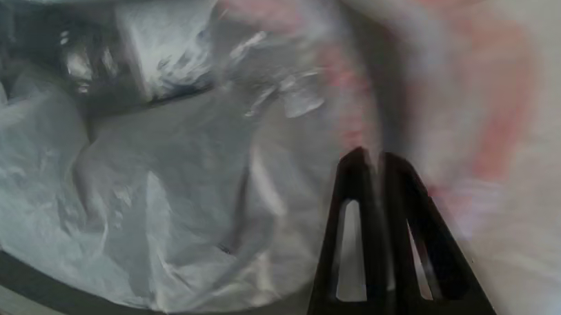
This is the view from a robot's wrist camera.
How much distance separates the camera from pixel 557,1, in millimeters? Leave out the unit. 350
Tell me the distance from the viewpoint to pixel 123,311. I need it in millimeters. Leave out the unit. 239
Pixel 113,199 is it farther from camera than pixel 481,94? no
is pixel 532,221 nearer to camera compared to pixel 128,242 no
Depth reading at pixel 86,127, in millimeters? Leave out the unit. 252
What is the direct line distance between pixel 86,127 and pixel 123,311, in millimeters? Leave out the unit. 99
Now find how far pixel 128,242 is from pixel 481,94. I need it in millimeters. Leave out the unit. 338
